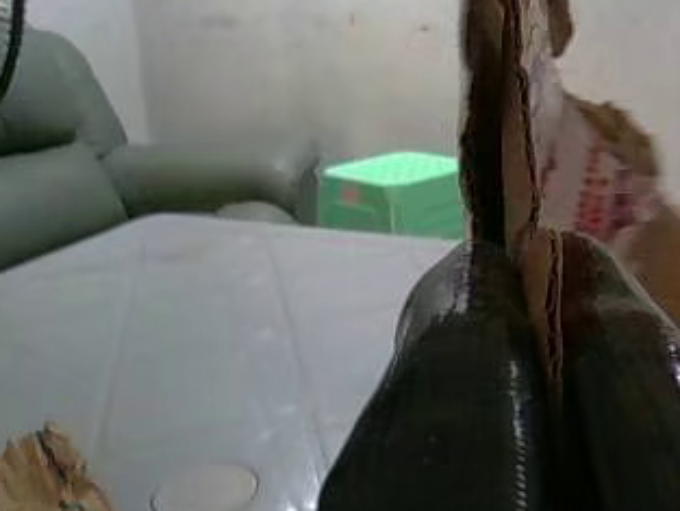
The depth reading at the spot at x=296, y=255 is 31.4 inches.
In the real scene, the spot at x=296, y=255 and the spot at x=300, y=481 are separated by 16.0 inches, point to point.
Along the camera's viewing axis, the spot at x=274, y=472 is 16.4 inches out.
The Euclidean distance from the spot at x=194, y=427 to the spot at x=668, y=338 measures 16.5 inches.
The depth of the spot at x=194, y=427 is 18.4 inches.
